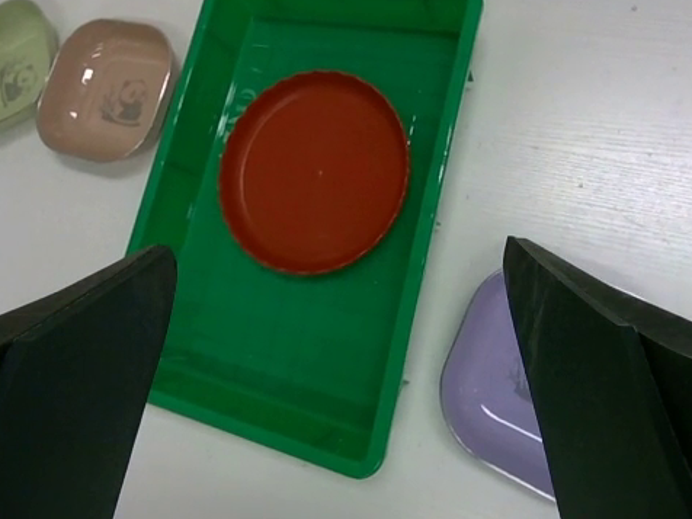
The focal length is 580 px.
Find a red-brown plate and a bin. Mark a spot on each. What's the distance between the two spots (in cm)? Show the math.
Red-brown plate: pixel (314, 170), depth ~ 49.6 cm
Bin: pixel (311, 365), depth ~ 46.2 cm
Gap in the image plane ~ 15.7 cm
Depth gap = 49.6 - 46.2 = 3.4 cm
Straight-line distance = sqrt(gap in the image plane**2 + depth gap**2) = sqrt(15.7**2 + 3.4**2) = 16.1 cm
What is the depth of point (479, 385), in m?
0.419
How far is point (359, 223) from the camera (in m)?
0.471
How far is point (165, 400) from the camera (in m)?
0.430
